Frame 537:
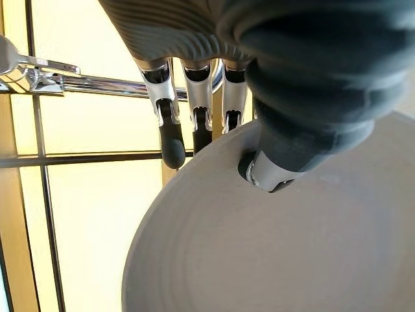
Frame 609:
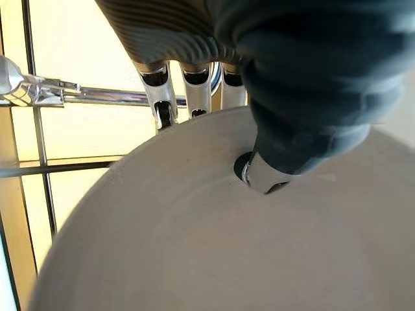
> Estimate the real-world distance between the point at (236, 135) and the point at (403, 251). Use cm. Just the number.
12.0
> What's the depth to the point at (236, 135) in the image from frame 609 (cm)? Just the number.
10.2
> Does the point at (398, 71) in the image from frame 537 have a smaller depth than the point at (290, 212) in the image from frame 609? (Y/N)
Y
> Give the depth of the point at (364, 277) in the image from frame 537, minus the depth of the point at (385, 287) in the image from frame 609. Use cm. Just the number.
2.1
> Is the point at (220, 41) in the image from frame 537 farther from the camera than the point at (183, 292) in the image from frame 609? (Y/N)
N
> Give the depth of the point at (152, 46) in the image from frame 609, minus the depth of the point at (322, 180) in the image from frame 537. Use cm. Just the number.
-5.0
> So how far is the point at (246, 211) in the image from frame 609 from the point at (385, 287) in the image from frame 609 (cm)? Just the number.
9.1
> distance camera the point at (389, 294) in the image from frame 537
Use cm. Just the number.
14.3
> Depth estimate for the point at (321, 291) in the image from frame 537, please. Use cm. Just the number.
14.1
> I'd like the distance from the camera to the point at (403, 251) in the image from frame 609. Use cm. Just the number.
11.8
